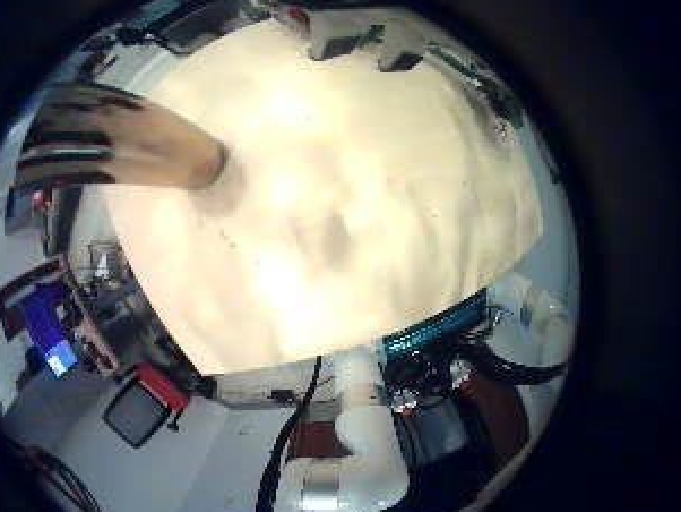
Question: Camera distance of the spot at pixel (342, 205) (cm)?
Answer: 25.8 centimetres, roughly.

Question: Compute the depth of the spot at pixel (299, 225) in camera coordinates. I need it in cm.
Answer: Estimated at 25.4 centimetres.

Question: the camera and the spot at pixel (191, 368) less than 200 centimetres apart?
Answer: Yes.

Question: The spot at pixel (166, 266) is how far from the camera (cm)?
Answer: 21.8 centimetres.

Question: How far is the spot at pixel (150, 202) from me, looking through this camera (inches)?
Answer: Somewhere near 7.4 inches.

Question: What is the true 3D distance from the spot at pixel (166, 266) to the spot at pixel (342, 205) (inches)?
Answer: approx 14.2 inches

